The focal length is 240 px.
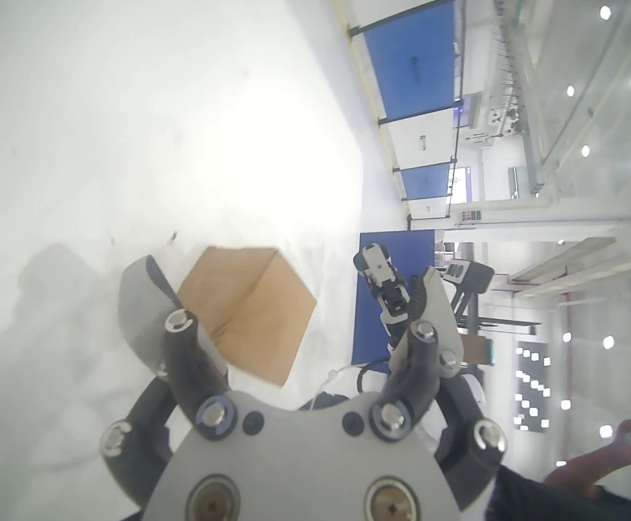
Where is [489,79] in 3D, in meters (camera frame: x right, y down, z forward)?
(3.594, -3.545, 4.295)

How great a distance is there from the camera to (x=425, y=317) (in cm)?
9.6

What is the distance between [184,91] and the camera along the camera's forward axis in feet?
0.636

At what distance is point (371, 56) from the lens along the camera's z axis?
257.1 centimetres

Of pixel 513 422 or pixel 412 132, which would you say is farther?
pixel 513 422

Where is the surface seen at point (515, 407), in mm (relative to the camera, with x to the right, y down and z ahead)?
(4205, 2954, 4410)

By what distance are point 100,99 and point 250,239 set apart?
16.6 centimetres

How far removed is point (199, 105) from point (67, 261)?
0.166 metres

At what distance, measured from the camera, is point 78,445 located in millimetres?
131

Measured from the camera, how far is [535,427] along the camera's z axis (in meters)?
4.186

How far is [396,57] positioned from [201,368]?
3514mm

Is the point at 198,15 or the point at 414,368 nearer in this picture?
the point at 414,368

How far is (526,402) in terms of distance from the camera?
4383mm

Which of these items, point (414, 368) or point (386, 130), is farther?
point (386, 130)

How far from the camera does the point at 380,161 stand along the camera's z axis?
12.021ft

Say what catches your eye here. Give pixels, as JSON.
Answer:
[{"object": "box", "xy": [251, 311]}]

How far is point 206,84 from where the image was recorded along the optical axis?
213mm

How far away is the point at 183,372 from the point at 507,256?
23.728ft
